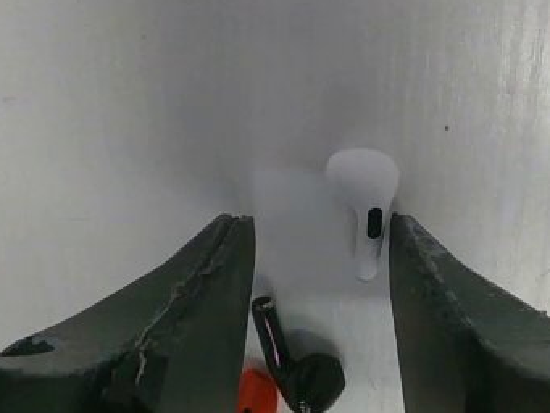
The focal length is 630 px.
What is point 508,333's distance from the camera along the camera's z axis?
0.079m

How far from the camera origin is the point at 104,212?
16.2 centimetres

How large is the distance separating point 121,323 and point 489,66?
3.71 inches

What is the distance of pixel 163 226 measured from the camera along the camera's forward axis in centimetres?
16.1

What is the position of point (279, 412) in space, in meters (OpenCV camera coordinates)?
(0.002, 0.054, 0.173)

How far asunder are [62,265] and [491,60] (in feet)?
0.388

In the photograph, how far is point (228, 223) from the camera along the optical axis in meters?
0.136

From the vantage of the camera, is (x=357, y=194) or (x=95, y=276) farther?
(x=95, y=276)

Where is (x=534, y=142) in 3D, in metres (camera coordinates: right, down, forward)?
(0.058, -0.014, 0.138)

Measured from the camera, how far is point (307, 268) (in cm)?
15.8

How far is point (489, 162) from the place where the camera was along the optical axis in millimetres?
141

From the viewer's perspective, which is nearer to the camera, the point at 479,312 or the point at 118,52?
the point at 479,312

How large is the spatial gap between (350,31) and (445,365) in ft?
0.267

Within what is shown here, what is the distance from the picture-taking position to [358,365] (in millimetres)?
165

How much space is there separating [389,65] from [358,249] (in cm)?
4.5

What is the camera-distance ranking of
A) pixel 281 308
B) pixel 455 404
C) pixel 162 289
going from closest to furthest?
pixel 455 404 → pixel 162 289 → pixel 281 308

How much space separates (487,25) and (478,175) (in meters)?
0.034

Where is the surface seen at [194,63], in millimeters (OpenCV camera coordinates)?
(-18, -33, 145)

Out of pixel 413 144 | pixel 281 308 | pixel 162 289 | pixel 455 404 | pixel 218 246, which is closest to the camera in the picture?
pixel 455 404

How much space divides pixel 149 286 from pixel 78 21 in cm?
7.7

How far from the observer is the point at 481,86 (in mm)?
136

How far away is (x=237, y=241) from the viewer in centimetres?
13.0

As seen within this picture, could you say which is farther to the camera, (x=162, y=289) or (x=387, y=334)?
(x=387, y=334)
